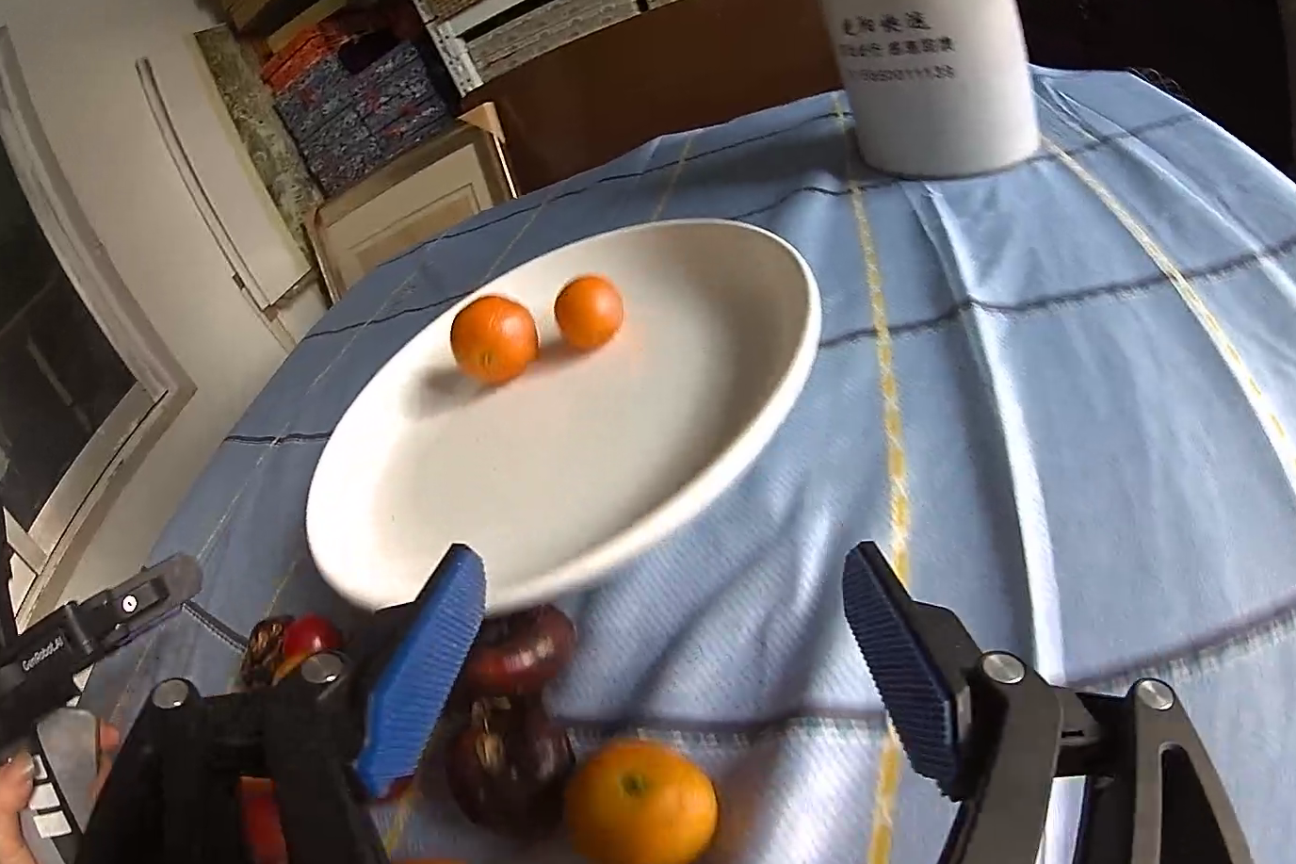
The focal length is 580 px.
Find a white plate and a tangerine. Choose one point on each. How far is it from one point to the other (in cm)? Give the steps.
White plate: pixel (565, 470), depth ≈ 24.0 cm
Tangerine: pixel (492, 338), depth ≈ 28.7 cm
Offset in the image plane ≈ 7.7 cm
Depth offset = 28.7 - 24.0 = 4.7 cm
Distance = √(offset in the image plane² + depth offset²) = √(7.7² + 4.7²) = 9.0 cm
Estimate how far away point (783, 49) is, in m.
0.970
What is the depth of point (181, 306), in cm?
101.3
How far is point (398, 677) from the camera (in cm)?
7.2
